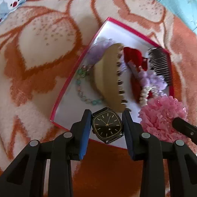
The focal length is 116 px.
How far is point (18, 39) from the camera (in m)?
0.18
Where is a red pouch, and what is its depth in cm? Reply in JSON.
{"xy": [132, 56], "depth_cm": 24.3}
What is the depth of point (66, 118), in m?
0.16
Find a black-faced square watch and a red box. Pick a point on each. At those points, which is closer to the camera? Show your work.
Black-faced square watch: at (107, 126), depth ~ 10.9 cm
Red box: at (72, 80), depth ~ 18.3 cm
Comparison: 10.9 < 18.3
Closer: black-faced square watch
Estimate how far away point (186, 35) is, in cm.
44.6
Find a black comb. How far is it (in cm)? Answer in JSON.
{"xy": [160, 63], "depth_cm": 26.8}
